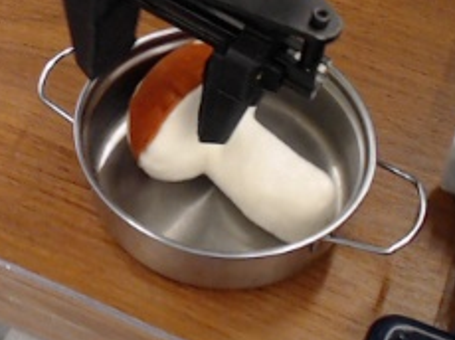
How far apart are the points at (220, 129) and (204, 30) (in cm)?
3.4
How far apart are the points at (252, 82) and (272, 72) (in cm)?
0.8
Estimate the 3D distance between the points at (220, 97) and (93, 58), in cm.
5.1
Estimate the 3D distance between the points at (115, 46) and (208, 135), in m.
0.046
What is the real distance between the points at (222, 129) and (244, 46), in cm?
3.7
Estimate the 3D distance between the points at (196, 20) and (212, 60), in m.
0.015
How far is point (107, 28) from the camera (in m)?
0.393
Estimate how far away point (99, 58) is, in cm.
39.9
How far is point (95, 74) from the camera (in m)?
0.404
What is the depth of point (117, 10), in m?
0.394
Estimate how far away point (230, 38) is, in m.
0.359
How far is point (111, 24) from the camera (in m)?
0.394
